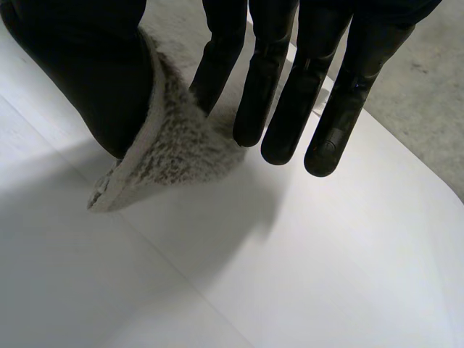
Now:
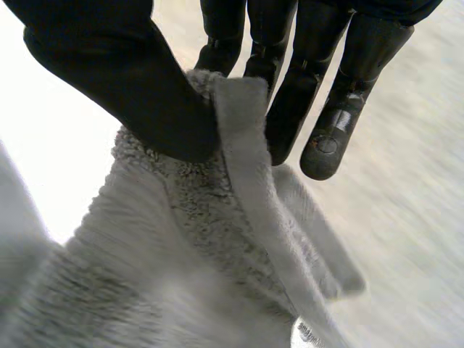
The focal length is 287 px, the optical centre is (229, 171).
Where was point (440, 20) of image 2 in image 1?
out of view
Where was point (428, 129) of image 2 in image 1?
out of view
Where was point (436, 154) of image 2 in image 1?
out of view
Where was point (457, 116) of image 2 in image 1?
out of view
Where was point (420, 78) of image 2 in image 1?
out of view
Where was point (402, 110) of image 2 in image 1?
out of view
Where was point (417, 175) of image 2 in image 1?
out of view
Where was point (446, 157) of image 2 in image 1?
out of view
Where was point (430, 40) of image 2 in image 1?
out of view
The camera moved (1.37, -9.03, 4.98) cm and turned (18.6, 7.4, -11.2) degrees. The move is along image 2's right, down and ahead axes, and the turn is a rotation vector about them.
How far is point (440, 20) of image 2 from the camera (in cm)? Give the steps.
In image 1: out of view, so can't triangulate
Depth by eye ≈ 49.2 cm
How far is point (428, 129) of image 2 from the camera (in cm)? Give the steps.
In image 1: out of view, so can't triangulate
Depth by eye ≈ 49.5 cm
